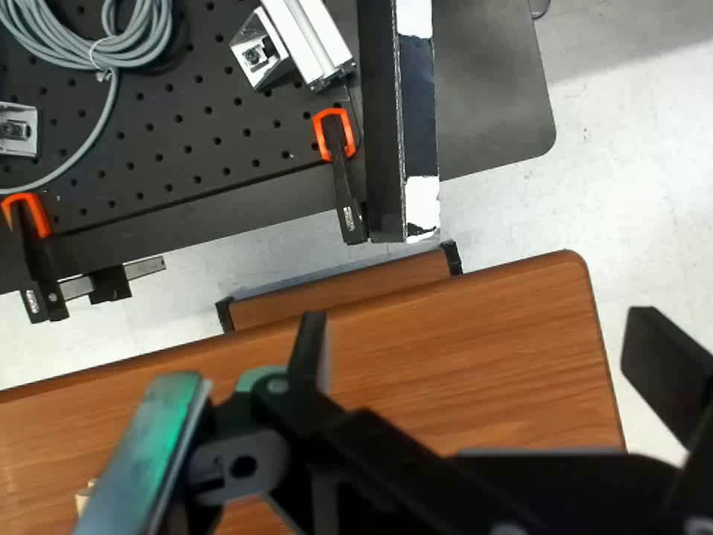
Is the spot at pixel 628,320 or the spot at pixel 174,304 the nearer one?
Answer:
the spot at pixel 628,320
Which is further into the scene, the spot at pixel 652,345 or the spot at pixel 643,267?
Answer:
the spot at pixel 643,267
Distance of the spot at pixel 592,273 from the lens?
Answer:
1207 mm
